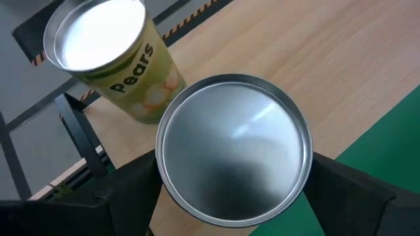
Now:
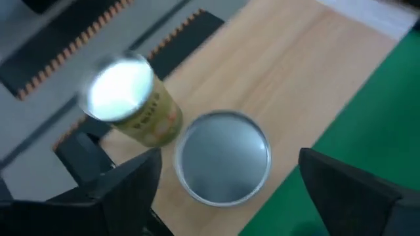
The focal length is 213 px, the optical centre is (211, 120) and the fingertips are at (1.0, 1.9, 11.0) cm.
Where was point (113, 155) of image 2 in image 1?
[96, 125]
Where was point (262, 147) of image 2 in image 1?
[290, 133]
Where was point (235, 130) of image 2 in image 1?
[252, 102]
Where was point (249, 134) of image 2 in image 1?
[270, 109]
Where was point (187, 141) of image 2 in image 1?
[181, 109]
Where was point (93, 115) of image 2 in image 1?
[61, 66]
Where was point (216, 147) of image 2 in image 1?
[220, 126]
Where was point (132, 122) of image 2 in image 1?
[112, 79]
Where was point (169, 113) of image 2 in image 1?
[166, 79]
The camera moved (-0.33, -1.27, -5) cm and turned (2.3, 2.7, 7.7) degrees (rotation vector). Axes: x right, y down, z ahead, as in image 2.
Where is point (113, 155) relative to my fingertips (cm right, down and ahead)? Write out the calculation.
Match in image 1: (96, 125)
Lens distortion: small
Corrected for the turn = (96, 125) rotated by (-2.3, -2.7, -7.7) degrees = (85, 150)
Parallax in x = 85 - 113 = -28 px
Pixels from centre = 85 - 211 = -126 px
Depth = (focal length × move right - pixels from centre × move ahead) / parallax = (213 × (-0.33) - (-126) × (-5)) / (-28) = (-70.29 - 630) / (-28) = -700.29 / (-28) = 25.0 cm
Right of the camera ≈ -11.7 cm
Down from the camera ≈ 4.2 cm
From the fingertips = (right, down, depth) - fingertips = (-11.7, 4.2, 25.0) - (1.0, 1.9, 11.0) = (-12.7, 2.3, 14.0) cm
Would closing now pinch that exact spot? no
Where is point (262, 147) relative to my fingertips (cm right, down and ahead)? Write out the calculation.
Match in image 1: (290, 133)
Lens distortion: small
Corrected for the turn = (290, 133) rotated by (-2.3, -2.7, -7.7) degrees = (281, 131)
Parallax in x = 281 - 262 = 19 px
Pixels from centre = 281 - 211 = 70 px
Depth = (focal length × move right - pixels from centre × move ahead) / parallax = (213 × (-0.33) - 70 × (-5)) / 19 = (-70.29 - (-350)) / 19 = 279.71 / 19 = 14.7 cm
Right of the camera = (x - centre x) × depth / focal length = (262 - 211) × 14.7 / 213 = 3.5 cm
Down from the camera = (y - centre y) × depth / focal length = (147 - 120) × 14.7 / 213 = 1.9 cm
From the fingertips = (right, down, depth) - fingertips = (3.5, 1.9, 14.7) - (1.0, 1.9, 11.0) = (2.5, 0.0, 3.7) cm
Would closing now pinch that exact spot? no
